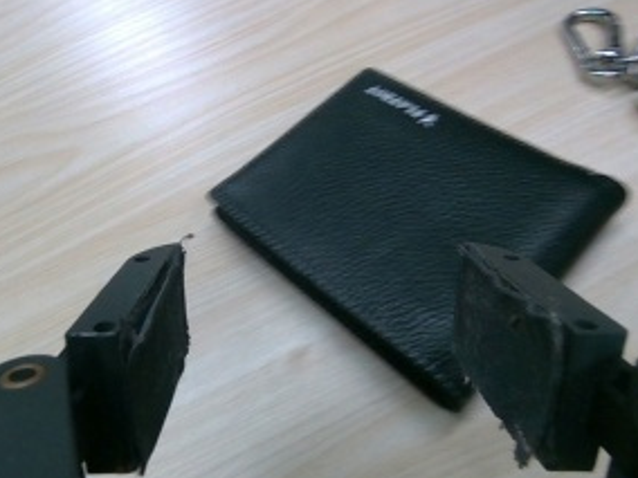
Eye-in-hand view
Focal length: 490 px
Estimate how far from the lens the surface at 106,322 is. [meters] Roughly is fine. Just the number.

0.07

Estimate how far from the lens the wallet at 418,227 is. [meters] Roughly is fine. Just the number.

0.17

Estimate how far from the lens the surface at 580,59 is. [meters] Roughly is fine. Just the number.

0.22

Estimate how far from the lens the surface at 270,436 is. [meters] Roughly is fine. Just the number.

0.15

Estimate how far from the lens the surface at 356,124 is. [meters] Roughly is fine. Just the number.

0.20

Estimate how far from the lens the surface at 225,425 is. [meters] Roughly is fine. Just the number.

0.15

